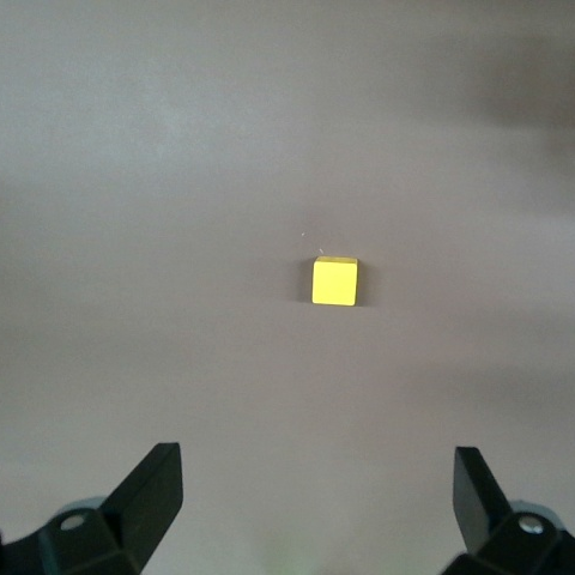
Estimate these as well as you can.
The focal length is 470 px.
How distant is the yellow block from the gripper fingertips?
Approx. 37.5cm
